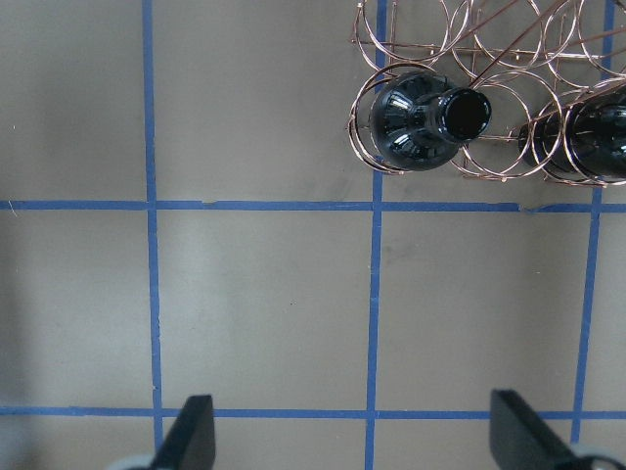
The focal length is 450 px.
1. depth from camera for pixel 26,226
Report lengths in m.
0.491
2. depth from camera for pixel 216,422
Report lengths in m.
0.518
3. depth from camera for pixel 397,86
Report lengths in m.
0.323
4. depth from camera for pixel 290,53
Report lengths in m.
0.467
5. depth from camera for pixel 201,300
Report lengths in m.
0.500
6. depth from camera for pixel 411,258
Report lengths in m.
0.493
